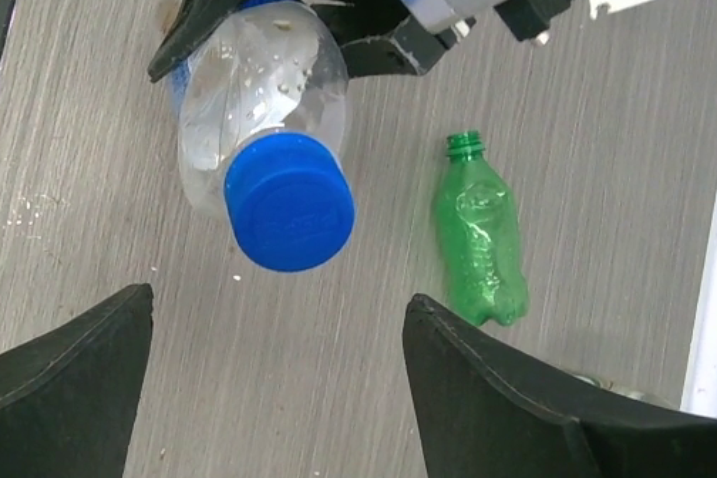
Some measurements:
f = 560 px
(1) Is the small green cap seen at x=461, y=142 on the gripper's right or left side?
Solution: right
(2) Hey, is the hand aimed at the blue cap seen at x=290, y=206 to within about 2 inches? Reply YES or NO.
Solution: YES.
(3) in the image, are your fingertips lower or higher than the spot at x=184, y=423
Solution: Higher.
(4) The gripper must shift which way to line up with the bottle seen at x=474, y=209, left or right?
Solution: right
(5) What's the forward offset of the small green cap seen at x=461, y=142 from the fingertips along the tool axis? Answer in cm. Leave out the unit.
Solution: 25.8
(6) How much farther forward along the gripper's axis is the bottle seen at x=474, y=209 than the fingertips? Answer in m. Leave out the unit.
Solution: 0.214
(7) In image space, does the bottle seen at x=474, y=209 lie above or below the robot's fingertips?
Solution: Above.
